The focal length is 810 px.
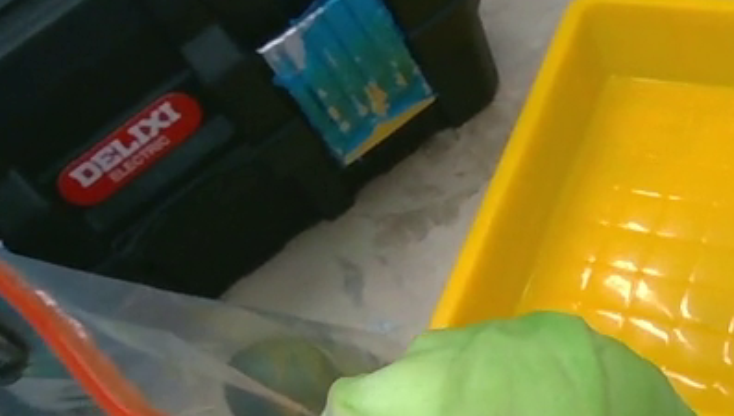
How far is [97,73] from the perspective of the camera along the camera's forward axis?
0.409 m

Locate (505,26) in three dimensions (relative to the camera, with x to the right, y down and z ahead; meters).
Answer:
(0.099, -0.127, 0.576)

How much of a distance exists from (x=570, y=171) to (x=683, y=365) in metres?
0.141

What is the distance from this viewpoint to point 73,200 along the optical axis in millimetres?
434

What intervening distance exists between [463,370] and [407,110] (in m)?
0.345

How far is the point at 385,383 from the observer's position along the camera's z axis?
12.8 cm

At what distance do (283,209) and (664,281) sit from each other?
0.233m

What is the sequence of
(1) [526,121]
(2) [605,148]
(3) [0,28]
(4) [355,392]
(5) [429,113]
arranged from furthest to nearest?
(5) [429,113], (2) [605,148], (1) [526,121], (3) [0,28], (4) [355,392]

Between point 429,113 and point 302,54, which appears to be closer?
point 302,54

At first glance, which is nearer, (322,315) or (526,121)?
(526,121)

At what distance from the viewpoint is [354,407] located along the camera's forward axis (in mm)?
126

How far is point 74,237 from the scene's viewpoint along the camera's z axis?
0.430 meters

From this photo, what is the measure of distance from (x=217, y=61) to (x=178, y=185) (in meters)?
0.072

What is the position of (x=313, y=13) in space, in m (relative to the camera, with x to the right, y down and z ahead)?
(-0.024, -0.095, 0.420)

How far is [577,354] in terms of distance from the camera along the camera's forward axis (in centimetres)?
12.7

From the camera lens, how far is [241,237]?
0.509 meters

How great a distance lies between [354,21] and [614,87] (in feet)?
0.579

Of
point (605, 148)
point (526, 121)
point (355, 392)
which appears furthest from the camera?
point (605, 148)

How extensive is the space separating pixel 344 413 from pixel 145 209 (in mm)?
338

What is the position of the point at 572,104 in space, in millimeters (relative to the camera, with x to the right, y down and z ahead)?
(121, -61, 469)

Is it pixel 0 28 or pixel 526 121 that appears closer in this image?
pixel 0 28

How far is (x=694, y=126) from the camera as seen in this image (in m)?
0.460

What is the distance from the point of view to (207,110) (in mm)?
436
